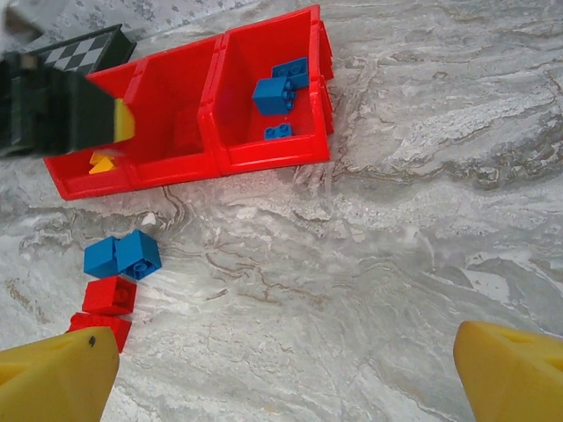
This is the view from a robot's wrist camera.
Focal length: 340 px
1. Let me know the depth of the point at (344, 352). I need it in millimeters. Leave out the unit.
275
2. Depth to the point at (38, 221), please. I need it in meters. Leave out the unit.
0.499
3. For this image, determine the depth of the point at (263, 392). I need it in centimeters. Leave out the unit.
28.1
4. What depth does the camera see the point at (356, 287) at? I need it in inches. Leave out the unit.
11.6
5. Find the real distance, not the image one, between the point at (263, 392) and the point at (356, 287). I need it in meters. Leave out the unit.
0.116
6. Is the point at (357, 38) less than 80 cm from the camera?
Yes.
